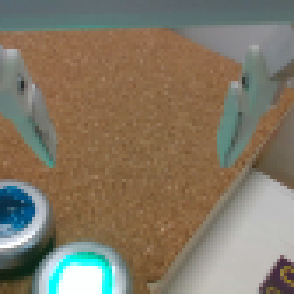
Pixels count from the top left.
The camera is 28.2 centimetres above the table.
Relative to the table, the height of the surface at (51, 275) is 4.0 centimetres.
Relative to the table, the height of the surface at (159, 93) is 0.0 centimetres.
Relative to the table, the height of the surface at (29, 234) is 3.6 centimetres.
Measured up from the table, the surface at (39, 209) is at 3.7 centimetres.
